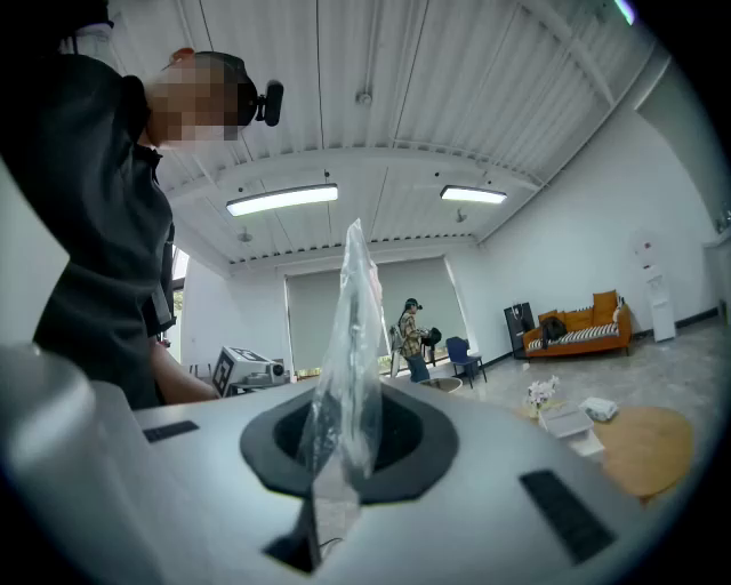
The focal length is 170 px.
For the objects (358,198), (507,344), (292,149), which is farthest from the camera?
(507,344)

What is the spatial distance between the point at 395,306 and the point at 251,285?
9.402 ft

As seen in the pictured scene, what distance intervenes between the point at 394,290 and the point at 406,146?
2480 mm

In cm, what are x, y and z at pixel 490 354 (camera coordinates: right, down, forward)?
(282.8, 139.7, 304.7)

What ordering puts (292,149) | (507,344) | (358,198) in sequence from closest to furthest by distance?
(292,149), (358,198), (507,344)

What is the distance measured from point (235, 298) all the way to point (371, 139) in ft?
11.181

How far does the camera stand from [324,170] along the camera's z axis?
170.0 centimetres

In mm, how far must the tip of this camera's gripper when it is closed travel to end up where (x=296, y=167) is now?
1967

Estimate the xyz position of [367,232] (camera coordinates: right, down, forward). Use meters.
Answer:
(0.151, -1.055, 3.074)

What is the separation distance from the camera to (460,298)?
3427mm

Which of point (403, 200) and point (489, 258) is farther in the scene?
point (489, 258)

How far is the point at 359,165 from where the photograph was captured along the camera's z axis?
1576 millimetres

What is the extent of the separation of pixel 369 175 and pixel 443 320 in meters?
2.983

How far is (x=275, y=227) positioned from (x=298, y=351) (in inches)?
84.65

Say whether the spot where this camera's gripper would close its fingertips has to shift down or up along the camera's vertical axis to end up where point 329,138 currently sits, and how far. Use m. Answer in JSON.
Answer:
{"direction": "up", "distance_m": 1.532}

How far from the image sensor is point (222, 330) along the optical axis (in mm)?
2742

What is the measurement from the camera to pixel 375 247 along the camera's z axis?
340.5 cm

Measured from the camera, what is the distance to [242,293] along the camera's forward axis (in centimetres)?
299.2

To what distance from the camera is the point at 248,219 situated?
2117mm

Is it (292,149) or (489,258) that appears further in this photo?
(489,258)

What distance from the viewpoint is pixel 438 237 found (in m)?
3.622

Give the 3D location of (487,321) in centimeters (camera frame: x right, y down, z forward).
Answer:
(282.3, 70.1, 325.4)

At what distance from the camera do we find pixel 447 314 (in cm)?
336.6

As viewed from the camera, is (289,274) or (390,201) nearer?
(390,201)

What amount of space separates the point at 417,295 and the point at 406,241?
1.157 metres

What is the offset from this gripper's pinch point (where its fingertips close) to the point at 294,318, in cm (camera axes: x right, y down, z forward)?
(-120.8, 47.9, 298.8)

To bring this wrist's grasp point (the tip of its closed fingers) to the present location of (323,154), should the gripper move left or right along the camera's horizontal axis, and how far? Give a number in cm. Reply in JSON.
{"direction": "left", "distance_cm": 34.0}
